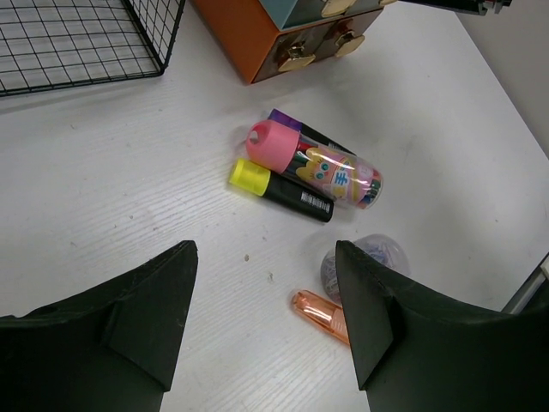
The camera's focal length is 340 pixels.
1. How far is point x=243, y=221 away from point x=134, y=164?
A: 10.2 cm
B: 16.5 cm
A: 10.2 cm
2. Work out how far point x=159, y=177 is from the camera's viewpoint.
A: 14.1 cm
B: 7.2 cm
C: 27.8 cm
D: 3.6 cm
C: 27.8 cm
3. As seen in the photo, which lies farther from the camera: point x=27, y=205 or point x=134, y=164?
A: point x=27, y=205
B: point x=134, y=164
B: point x=134, y=164
